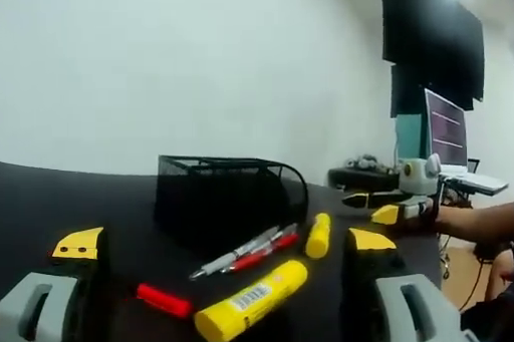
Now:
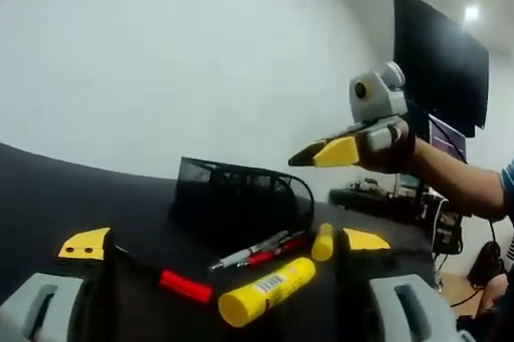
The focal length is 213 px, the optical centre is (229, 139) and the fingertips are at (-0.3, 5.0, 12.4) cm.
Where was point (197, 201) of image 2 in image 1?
[177, 201]
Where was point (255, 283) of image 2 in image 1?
[232, 298]
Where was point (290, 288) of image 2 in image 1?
[276, 299]
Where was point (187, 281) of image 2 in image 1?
[163, 295]
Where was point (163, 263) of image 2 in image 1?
[140, 274]
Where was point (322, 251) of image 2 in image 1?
[317, 247]
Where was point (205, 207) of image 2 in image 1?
[184, 208]
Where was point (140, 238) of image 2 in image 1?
[119, 247]
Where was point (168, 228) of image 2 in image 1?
[148, 232]
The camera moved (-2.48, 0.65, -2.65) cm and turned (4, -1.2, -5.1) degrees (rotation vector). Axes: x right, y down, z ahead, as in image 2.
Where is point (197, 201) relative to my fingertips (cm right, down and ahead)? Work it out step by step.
Same point in image 1: (177, 201)
Lens distortion: too large to triangulate
Estimated depth ≈ 27.9 cm
Right of the camera ≈ -4.4 cm
Down from the camera ≈ 8.4 cm
From the fingertips = (right, down, depth) - fingertips = (-4.4, 8.4, 27.9) - (-0.3, 5.0, 12.4) = (-4.1, 3.4, 15.5) cm
Would closing now pinch that exact spot? no
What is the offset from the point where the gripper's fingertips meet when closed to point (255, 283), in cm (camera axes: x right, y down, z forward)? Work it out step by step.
Same point in image 1: (232, 298)
Lens distortion: too large to triangulate
Estimated depth ≈ 13.4 cm
Right of the camera ≈ 2.0 cm
Down from the camera ≈ 10.9 cm
From the fingertips = (right, down, depth) - fingertips = (2.0, 10.9, 13.4) - (-0.3, 5.0, 12.4) = (2.3, 5.9, 1.0) cm
Would closing now pinch that exact spot? no
